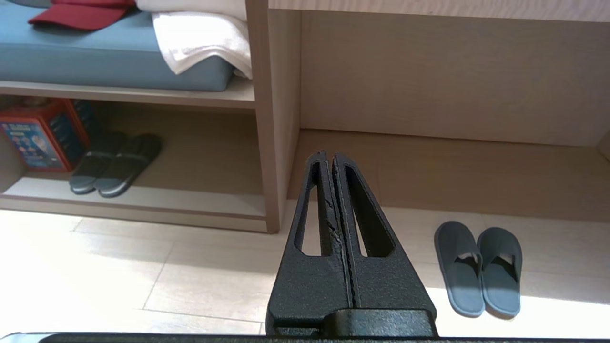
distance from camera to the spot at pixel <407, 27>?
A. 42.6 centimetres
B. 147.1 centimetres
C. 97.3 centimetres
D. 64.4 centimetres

C. 97.3 centimetres

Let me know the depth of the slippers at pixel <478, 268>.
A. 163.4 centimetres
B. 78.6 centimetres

B. 78.6 centimetres

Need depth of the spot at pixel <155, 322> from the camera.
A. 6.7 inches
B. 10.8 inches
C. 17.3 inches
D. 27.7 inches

D. 27.7 inches

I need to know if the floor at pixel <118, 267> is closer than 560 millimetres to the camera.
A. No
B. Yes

A. No

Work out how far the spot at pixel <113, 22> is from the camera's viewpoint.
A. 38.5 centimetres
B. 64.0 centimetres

B. 64.0 centimetres

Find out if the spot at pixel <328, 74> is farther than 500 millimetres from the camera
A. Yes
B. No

A. Yes

